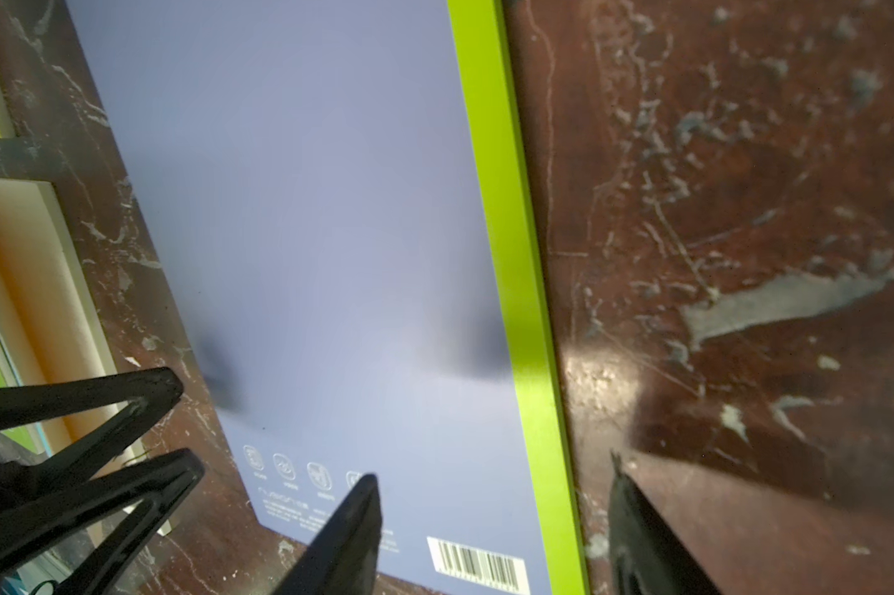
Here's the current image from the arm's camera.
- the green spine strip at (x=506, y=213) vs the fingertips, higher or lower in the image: higher
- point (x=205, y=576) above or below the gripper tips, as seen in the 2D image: below
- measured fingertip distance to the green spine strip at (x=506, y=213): 60mm
